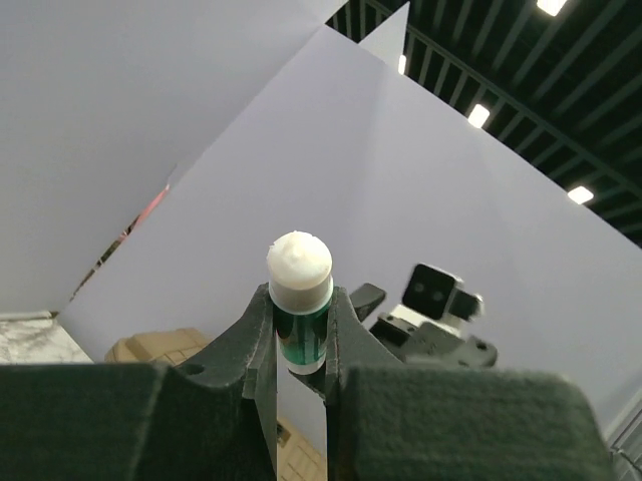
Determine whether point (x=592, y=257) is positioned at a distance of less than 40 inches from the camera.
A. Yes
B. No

A.

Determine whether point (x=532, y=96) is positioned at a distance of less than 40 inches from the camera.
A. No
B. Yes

A.

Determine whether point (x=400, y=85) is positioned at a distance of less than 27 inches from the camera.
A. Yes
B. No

B.

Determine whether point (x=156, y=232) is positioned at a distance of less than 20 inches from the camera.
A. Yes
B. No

B.

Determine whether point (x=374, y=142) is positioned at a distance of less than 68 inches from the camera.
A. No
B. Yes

B.

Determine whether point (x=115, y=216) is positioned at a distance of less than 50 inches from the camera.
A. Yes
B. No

A.

